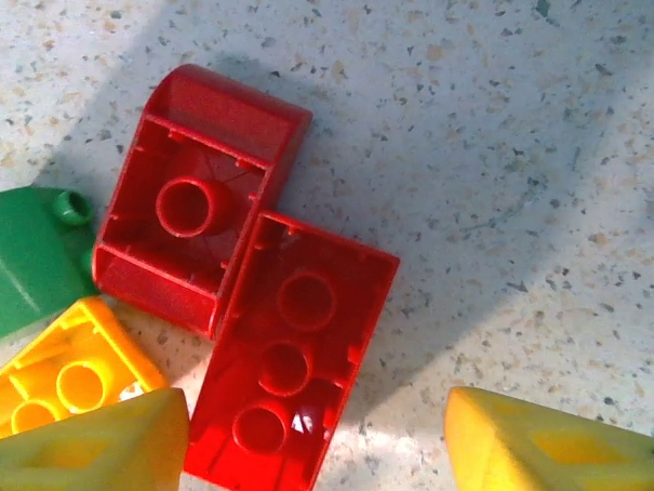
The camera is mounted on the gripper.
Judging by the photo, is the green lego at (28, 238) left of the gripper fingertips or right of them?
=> left
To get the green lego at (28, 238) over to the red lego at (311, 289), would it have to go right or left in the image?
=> right
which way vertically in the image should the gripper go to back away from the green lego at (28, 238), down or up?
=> down
